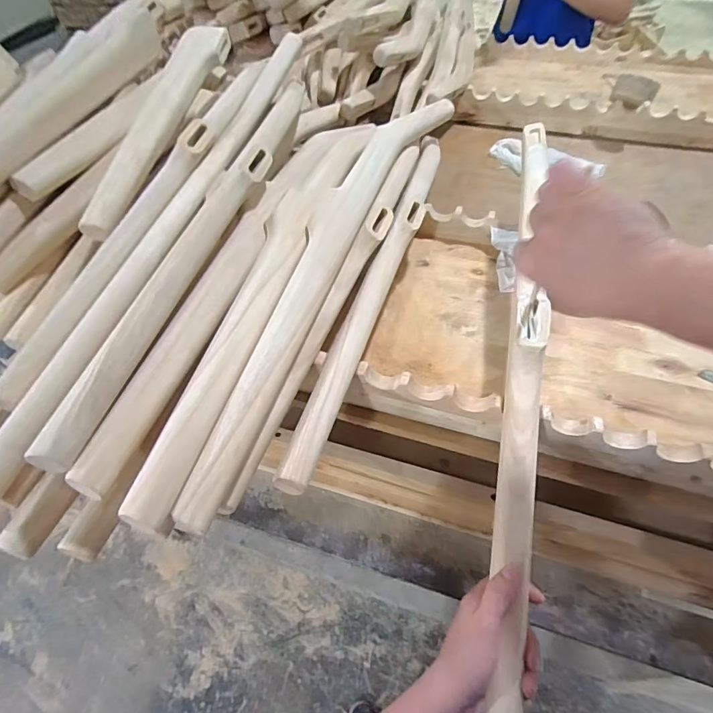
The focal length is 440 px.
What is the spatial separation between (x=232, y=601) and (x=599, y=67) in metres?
1.683

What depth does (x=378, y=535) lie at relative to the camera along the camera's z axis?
61.9 centimetres

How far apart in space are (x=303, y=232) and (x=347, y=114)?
399 mm

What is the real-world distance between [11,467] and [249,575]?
1.014 meters

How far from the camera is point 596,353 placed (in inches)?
22.31

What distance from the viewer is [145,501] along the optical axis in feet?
1.144

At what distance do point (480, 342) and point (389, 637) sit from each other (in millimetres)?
980

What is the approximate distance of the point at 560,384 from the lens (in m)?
0.530

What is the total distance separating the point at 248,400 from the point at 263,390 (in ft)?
0.065

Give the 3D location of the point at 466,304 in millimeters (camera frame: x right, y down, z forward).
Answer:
(155, -73, 618)

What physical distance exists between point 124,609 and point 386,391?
1.186 meters

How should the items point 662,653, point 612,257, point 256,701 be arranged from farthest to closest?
point 256,701, point 662,653, point 612,257

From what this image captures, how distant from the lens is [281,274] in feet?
1.698

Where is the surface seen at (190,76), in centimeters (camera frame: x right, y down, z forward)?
(-24.7, -41.7, 65.6)

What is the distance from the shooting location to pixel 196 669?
1.136 m

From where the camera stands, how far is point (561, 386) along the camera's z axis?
1.729 ft

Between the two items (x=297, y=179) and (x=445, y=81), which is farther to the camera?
(x=445, y=81)

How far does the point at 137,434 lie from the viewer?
0.384 m

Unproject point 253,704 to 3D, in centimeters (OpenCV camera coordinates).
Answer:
(-25.5, 86.2, 109.1)

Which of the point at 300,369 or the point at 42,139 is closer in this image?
the point at 300,369

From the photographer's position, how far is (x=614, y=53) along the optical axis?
1064 mm

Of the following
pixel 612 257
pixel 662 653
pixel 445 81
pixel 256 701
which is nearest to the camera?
pixel 612 257

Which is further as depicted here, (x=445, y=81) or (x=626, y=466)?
(x=445, y=81)
